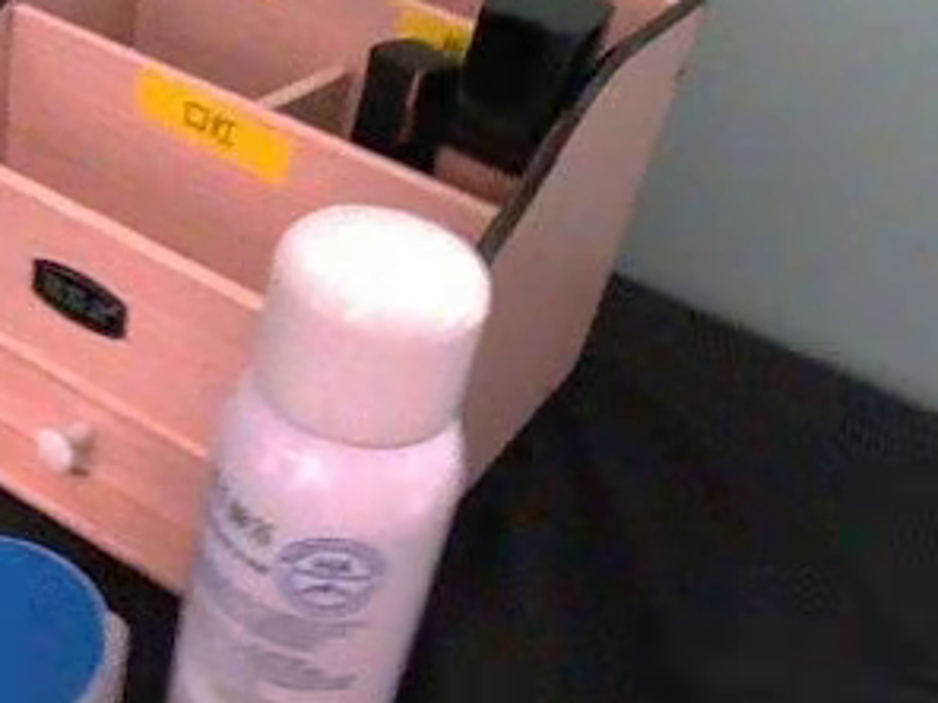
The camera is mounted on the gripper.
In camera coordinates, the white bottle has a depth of 8 in.
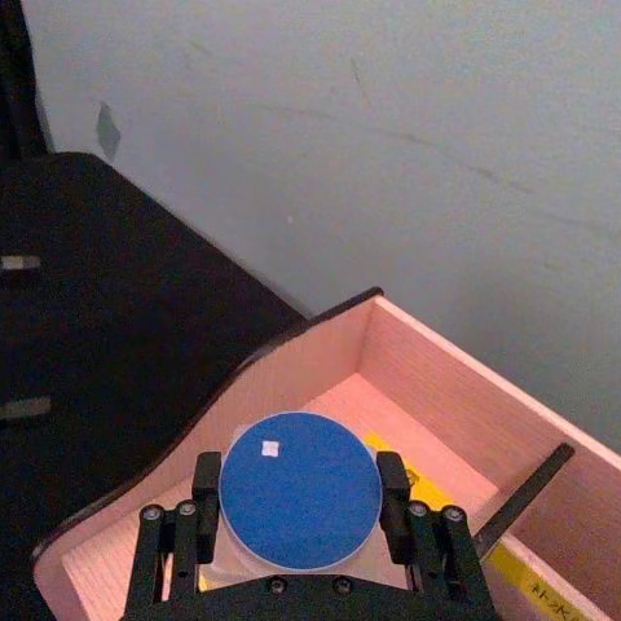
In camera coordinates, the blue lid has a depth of 6 in.
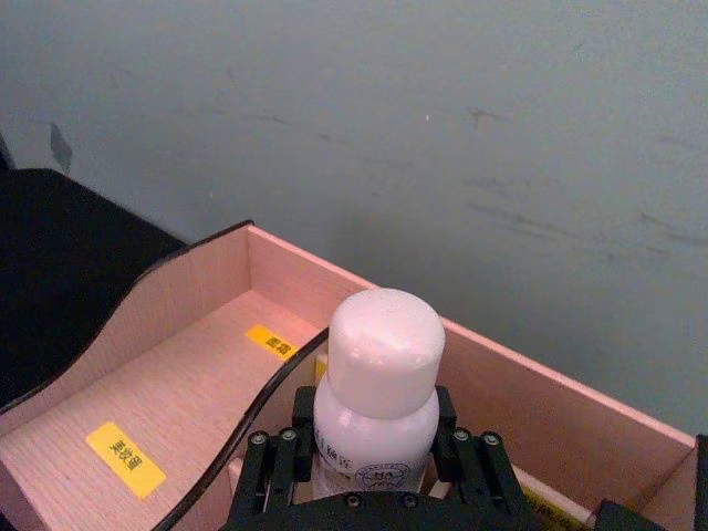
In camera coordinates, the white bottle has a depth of 5 in.
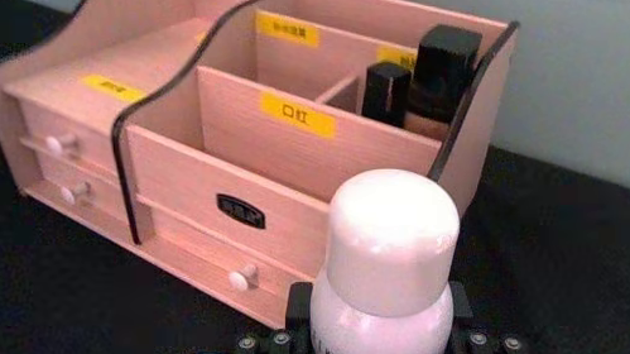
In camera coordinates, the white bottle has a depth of 5 in.
